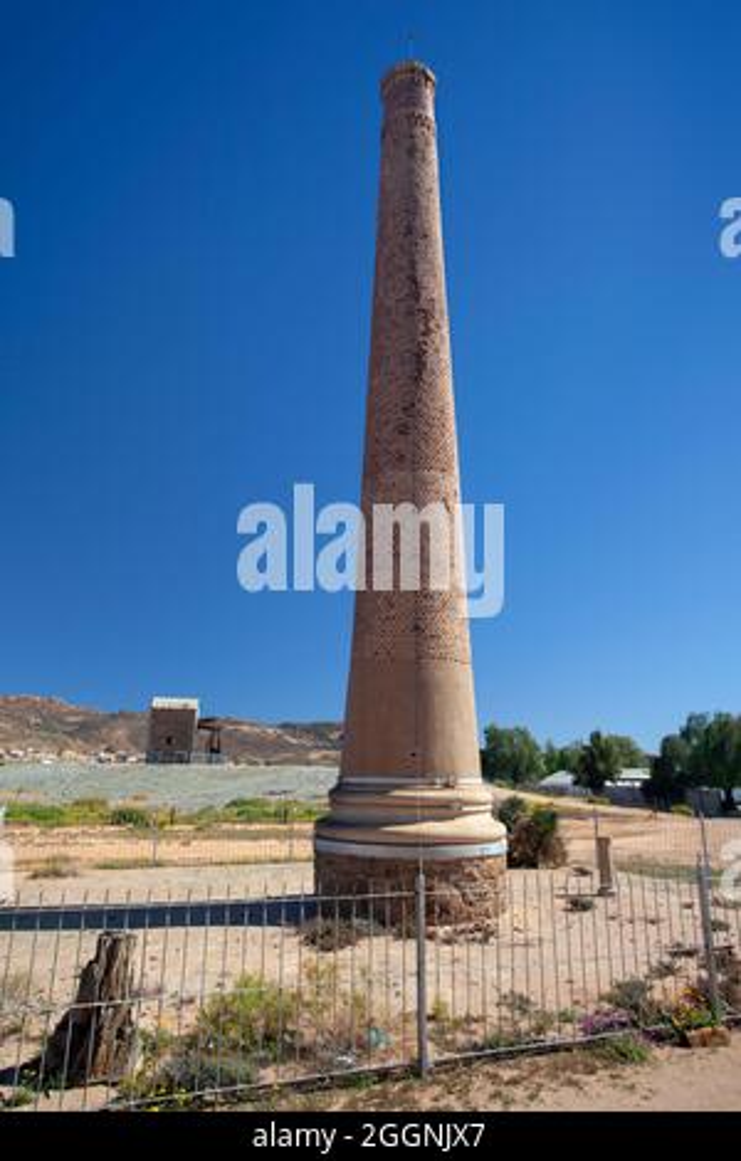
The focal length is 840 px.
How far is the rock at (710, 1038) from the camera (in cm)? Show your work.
Opposite edges: (686, 1039), (729, 1035)
Physical span ≈ 32.8 cm
Span in pixels = sqrt((729 - 686)^2 + (1039 - 1035)^2) = 43 px
Distance = focal length * physical span / span in pixels = 840 * 32.8 / 43 = 640.7 cm
